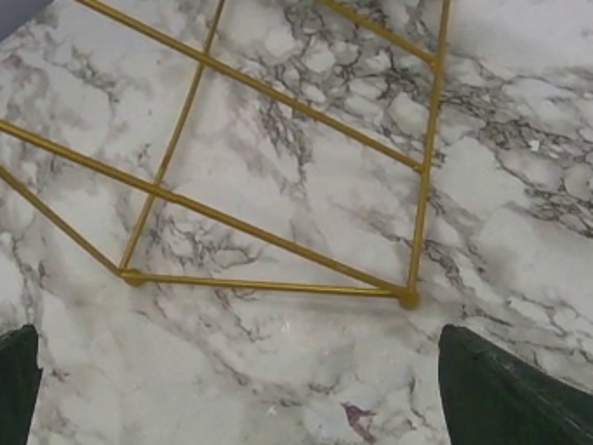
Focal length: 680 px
Q: Less than 88 centimeters between the lens and the rack @ x=206, y=94? Return a boolean.
A: True
Q: I want to know how far point x=326, y=59 is from the camera. [cm] Reply in plain English.
A: Approximately 51.5 centimeters.
Q: Camera-to-point x=482, y=127 range? [cm] Reply in plain English.
A: Point x=482, y=127 sits about 44.2 centimeters away.
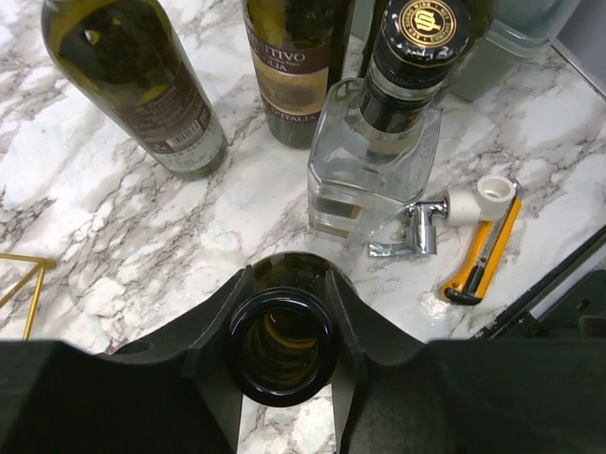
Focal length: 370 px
Q: Less than 7 centimeters between the lens and the black cap @ x=419, y=47? Return a boolean.
A: False
Q: I want to know how far the metal stopper @ x=417, y=232 is from the camera. [cm] Reply in plain English.
A: Approximately 36.8 centimeters.
Q: Camera-to-upright dark green wine bottle @ x=281, y=345 range? [cm] Reply in plain English.
A: The upright dark green wine bottle @ x=281, y=345 sits about 10.4 centimeters away.
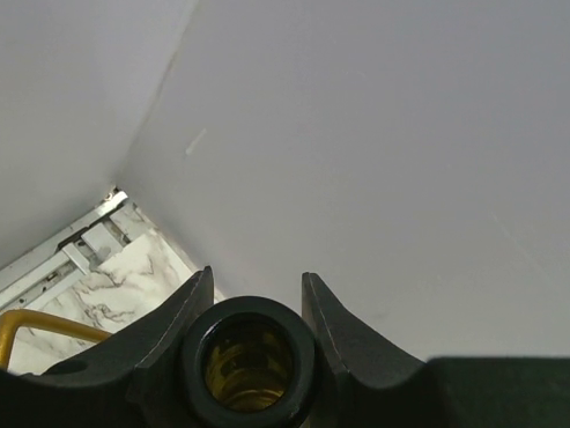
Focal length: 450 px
Q: Less than 26 centimeters between the lens and the wine bottle @ x=249, y=374? Return a boolean.
A: True
Q: I want to know how far point x=321, y=214 is from the camera. [cm] Reply in plain English.
A: Approximately 28.4 centimeters.
Q: Camera-to-point x=374, y=221 range? [cm] Reply in plain English.
A: Point x=374, y=221 sits about 26.4 centimeters away.
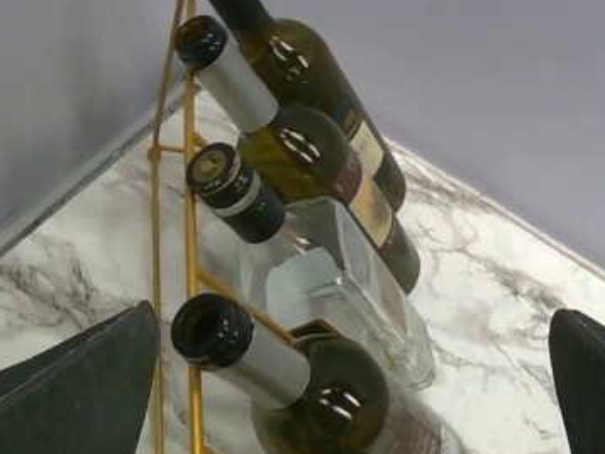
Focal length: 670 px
Q: Less than 13 centimeters between the lens and point x=219, y=346? Return a boolean.
A: False
Q: I want to know how far the rack @ x=194, y=387 is from the camera. [cm] Reply in plain English.
A: Approximately 27.3 centimeters.
Q: Camera-to-point x=378, y=156 range? [cm] Reply in plain English.
A: Point x=378, y=156 sits about 55.5 centimeters away.
